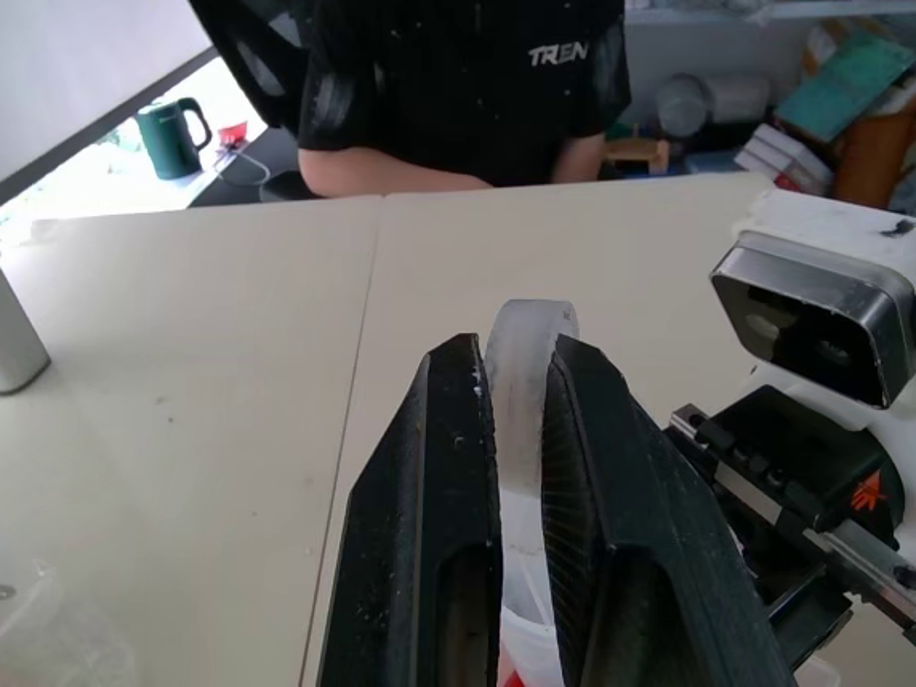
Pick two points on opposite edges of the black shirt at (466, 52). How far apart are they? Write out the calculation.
Physical size ≈ 41.9 cm
Opposite edges: (311, 52), (623, 52)
Size in pixels = 623 - 311 = 312 px
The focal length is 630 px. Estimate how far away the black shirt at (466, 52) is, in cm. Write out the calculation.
Depth = focal length × physical size / size in pixels = 630 × 41.9 / 312 = 84.6 cm
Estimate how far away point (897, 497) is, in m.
0.163
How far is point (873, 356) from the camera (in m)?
0.137
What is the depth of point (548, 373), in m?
0.090
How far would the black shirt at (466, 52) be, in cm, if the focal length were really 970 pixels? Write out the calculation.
Depth = focal length × physical size / size in pixels = 970 × 41.9 / 312 = 130.3 cm
